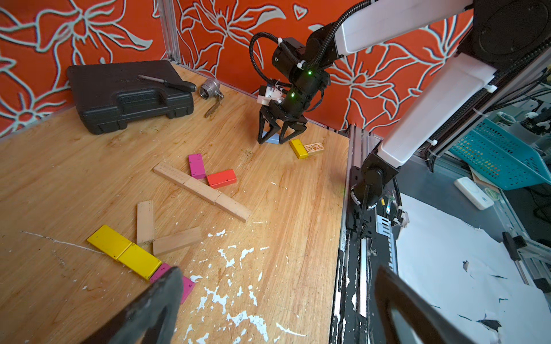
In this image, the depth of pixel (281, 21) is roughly 0.60 m.
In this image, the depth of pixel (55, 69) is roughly 0.45 m.
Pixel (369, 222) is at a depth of 0.47 m.
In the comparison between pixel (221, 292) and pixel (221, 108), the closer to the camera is pixel (221, 292).
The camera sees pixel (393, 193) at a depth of 0.56 m.
